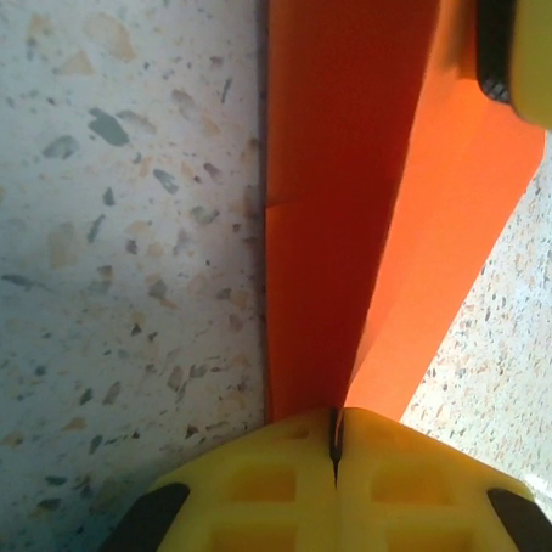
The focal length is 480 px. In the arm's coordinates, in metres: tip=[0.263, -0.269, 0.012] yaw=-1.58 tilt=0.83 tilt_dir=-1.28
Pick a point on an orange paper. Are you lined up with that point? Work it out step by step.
Orange paper: at (356, 78)
Going straight down, the gripper lands at: (323, 425)
Gap right in the picture ≈ -0.008 m, after correcting for the viewing angle (in raw pixels, the point is right of the landing spot)
Gap up in the picture ≈ 0.064 m
Picture right, in the arm's axes = (cos(yaw), sin(yaw)) = (cos(-1.58), sin(-1.58)) = (-0.009, -1.000)
Picture up, in the arm's axes = (-sin(yaw), cos(yaw)) = (1.000, -0.009)
Move = gap right × picture right + gap up × picture up = -0.008 × (-0.009, -1.000) + 0.064 × (1.000, -0.009) = (0.064, 0.007) m
Target = tip + move = (0.263, -0.269) + (0.064, 0.007) = (0.327, -0.262) m
Length of the move = √(0.064² + 0.007²) = 0.064 m
Lined up (within 0.02 m)? 0.064 ≥ 0.02, so no
